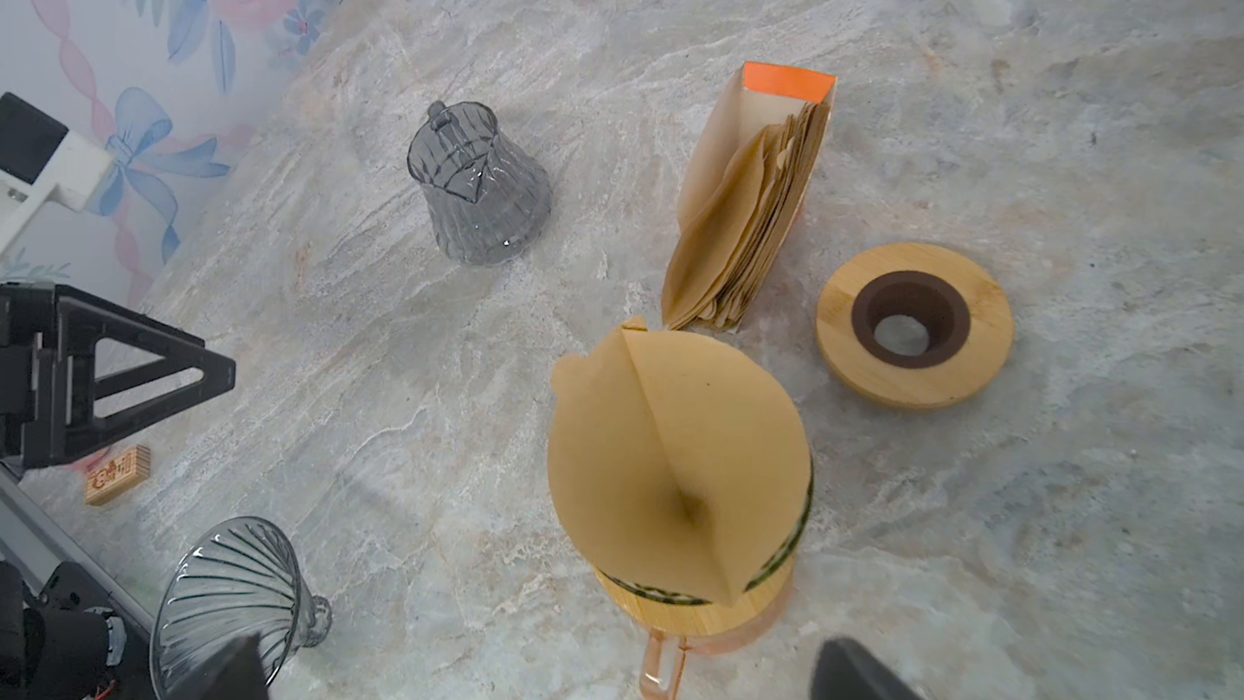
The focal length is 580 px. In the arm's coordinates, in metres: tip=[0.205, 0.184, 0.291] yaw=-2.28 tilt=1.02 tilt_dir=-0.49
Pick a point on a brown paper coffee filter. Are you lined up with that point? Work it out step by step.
Brown paper coffee filter: at (681, 452)
Where the gripper would land, going straight down: (704, 683)
Offset right in the image ≈ 0.014 m (measured in the arm's xy plane; from this camera angle, the point appears left of the landing spot)
Offset up in the image ≈ 0.085 m
Image right, in the arm's axes = (cos(yaw), sin(yaw)) = (cos(-2.28), sin(-2.28)) = (-0.651, -0.759)
Image up, in the arm's axes = (-sin(yaw), cos(yaw)) = (0.759, -0.651)
Move = offset right · image right + offset up · image up = 0.014 · (-0.651, -0.759) + 0.085 · (0.759, -0.651) = (0.055, -0.066) m
Goal = tip + move = (0.205, 0.184) + (0.055, -0.066) = (0.260, 0.118) m
Length of the move = √(0.055² + (-0.066)²) = 0.086 m
Lined up (within 0.02 m)? 0.086 ≥ 0.02, so no
